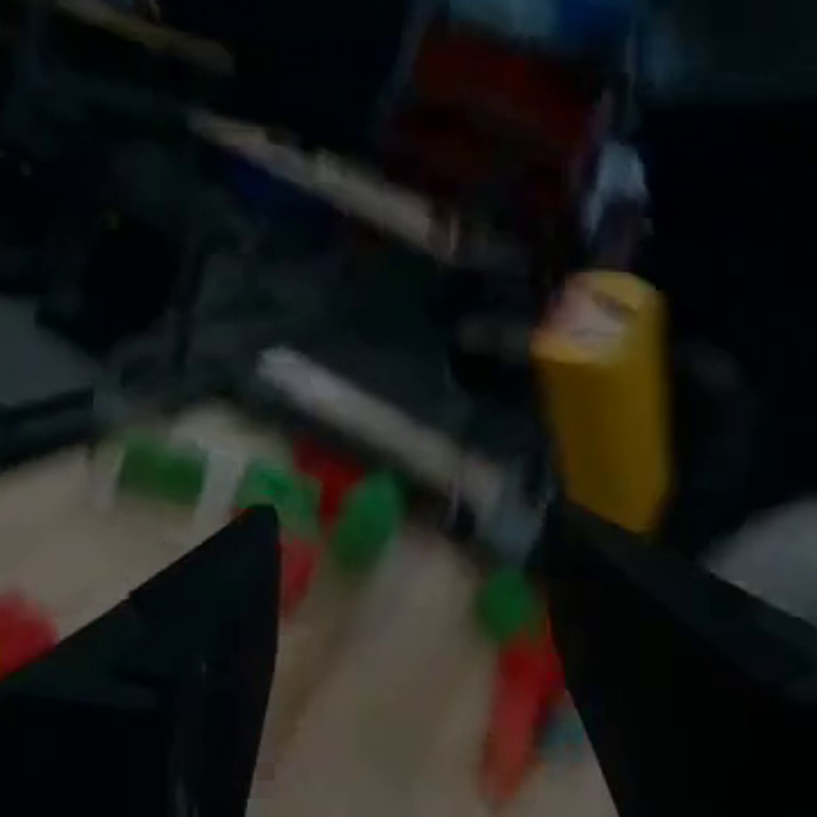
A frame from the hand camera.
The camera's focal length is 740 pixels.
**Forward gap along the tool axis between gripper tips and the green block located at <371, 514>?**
391 millimetres

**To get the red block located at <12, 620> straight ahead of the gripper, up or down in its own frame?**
down

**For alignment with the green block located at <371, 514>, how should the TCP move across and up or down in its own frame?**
right 2 millimetres, down 199 millimetres

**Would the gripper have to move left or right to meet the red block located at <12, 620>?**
left

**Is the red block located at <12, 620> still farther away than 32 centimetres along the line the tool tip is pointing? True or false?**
false

